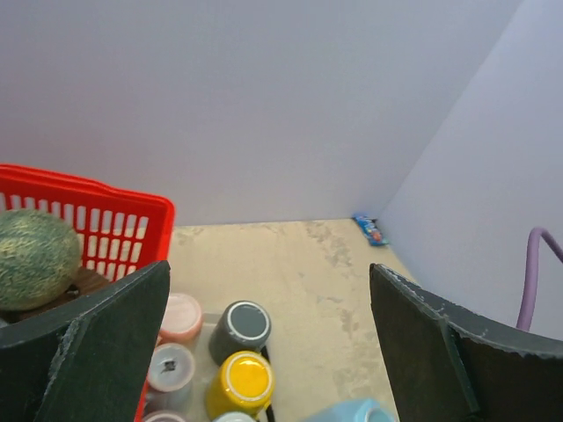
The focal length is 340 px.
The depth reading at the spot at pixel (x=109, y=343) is 9.7 cm.
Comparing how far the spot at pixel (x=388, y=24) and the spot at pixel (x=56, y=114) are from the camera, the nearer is the spot at pixel (x=56, y=114).
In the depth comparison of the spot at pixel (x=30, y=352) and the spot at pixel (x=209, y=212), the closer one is the spot at pixel (x=30, y=352).
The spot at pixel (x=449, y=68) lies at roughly 80.2 cm from the camera.
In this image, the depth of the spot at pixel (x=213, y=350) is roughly 58.0 cm.
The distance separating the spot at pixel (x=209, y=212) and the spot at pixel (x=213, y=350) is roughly 32.8 cm.
